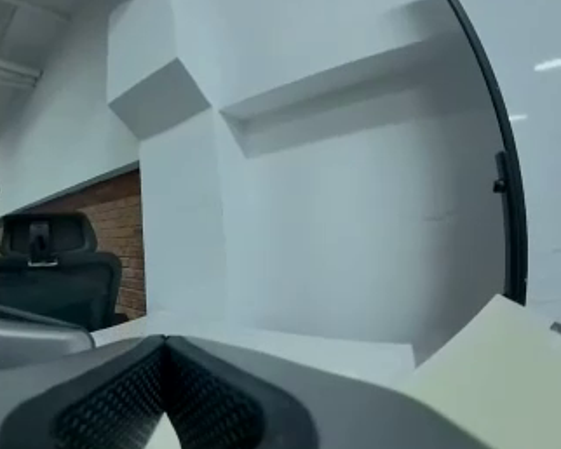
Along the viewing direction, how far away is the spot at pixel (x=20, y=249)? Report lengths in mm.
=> 533 millimetres
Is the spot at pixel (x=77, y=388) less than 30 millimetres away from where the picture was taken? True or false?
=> false
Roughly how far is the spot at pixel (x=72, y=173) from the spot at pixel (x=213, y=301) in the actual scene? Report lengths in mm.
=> 1280 millimetres
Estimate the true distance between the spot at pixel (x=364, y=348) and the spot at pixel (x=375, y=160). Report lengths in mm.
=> 511 millimetres
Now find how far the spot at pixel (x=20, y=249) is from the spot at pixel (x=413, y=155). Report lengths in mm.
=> 1226 millimetres
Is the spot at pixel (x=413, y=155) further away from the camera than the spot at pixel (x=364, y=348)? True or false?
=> true
